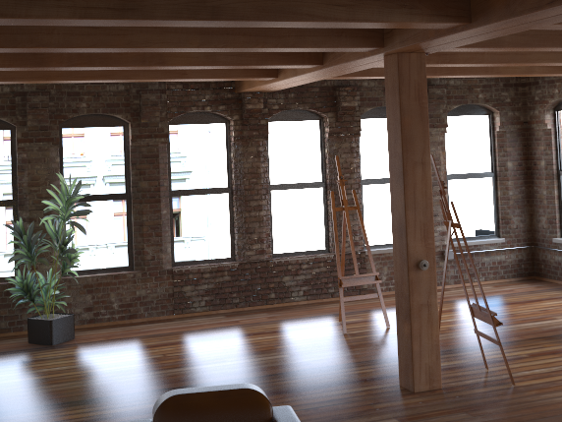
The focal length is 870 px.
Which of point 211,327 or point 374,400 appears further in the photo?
point 211,327

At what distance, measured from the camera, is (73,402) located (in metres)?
8.27

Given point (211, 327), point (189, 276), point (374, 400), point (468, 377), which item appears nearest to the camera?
point (374, 400)

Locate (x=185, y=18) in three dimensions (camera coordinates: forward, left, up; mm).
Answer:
(5683, 637, 1275)

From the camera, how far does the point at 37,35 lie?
22.3 ft

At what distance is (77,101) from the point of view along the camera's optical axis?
38.0 ft

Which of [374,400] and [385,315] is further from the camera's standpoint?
[385,315]

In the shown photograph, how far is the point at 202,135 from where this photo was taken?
12419 mm

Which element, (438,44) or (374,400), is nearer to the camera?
(438,44)

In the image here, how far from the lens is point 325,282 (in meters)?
13.0

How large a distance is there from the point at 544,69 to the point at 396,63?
4.77 m

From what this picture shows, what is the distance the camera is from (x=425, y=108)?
313 inches

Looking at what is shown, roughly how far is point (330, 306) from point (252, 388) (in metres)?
6.90

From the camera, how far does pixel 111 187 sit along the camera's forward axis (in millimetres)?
12030

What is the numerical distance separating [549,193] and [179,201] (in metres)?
5.81

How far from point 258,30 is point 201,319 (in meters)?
5.62

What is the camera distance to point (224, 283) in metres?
12.4

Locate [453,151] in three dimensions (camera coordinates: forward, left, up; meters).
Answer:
(13.80, -2.74, 0.94)

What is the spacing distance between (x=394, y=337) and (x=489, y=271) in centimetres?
410

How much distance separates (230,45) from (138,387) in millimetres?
3532

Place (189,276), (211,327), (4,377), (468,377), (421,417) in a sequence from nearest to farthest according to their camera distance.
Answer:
(421,417) < (468,377) < (4,377) < (211,327) < (189,276)

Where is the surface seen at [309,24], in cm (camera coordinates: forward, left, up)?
(610, -21, 133)

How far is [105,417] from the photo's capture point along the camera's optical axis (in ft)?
25.5
